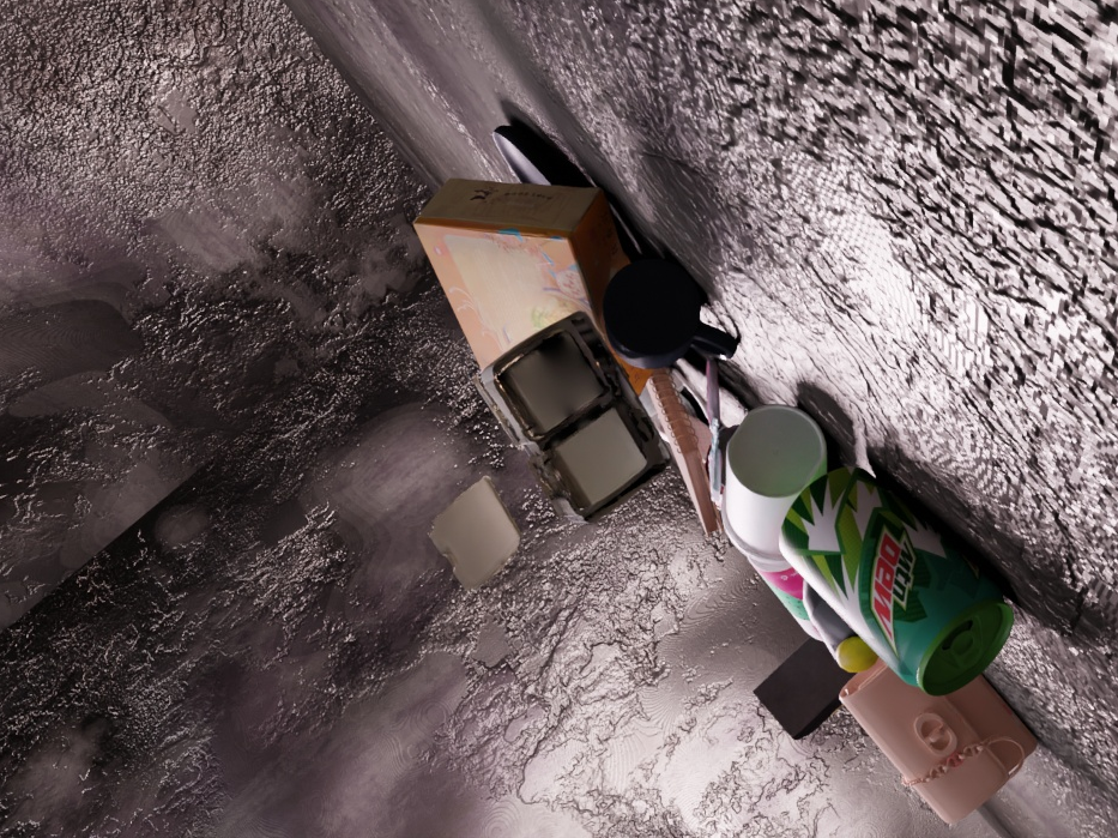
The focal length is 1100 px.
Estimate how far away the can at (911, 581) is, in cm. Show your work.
Opposite edges: (797, 495), (988, 667)
Actual size across the line of sight ≈ 16.5 cm
Size in the image = √((988 - 797)² + (667 - 495)²) = 257 px
Depth = focal length × actual size / size in the image = 1100 × 16.5 / 257 = 70.6 cm
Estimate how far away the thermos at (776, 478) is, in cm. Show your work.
Opposite edges: (804, 411), (736, 537)
Actual size across the line of sight ≈ 11.5 cm
Size in the image = √((804 - 736)² + (537 - 411)²) = 143 px
Depth = focal length × actual size / size in the image = 1100 × 11.5 / 143 = 88.5 cm
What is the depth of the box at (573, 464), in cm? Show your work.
Opposite edges: (429, 533), (642, 405)
Actual size across the line of sight ≈ 19.1 cm
Size in the image = √((642 - 429)² + (533 - 405)²) = 249 px
Depth = focal length × actual size / size in the image = 1100 × 19.1 / 249 = 84.4 cm
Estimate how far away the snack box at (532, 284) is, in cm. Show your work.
Opposite edges: (429, 261), (628, 261)
Actual size across the line of sight ≈ 16.6 cm
Size in the image = 628 - 429 = 199 px
Depth = focal length × actual size / size in the image = 1100 × 16.6 / 199 = 91.8 cm
